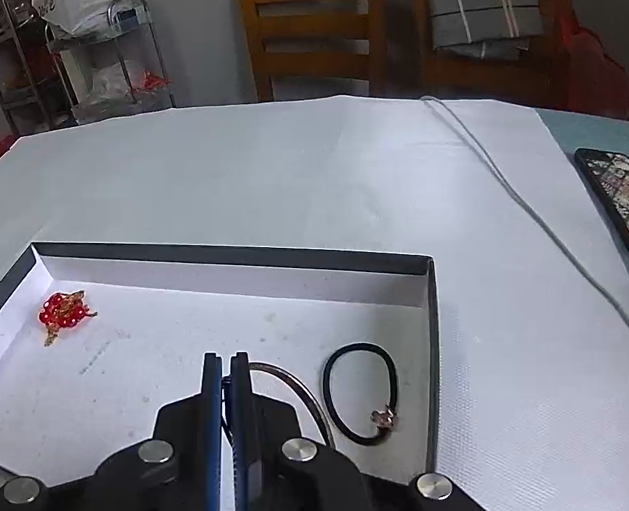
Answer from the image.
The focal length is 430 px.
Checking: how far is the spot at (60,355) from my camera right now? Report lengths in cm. 24.6
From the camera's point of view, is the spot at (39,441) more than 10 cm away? Yes.
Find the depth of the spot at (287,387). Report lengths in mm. 225
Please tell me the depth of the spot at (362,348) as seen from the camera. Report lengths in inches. 9.5
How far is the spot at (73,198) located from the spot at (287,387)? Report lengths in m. 0.334
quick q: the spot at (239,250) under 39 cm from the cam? Yes.
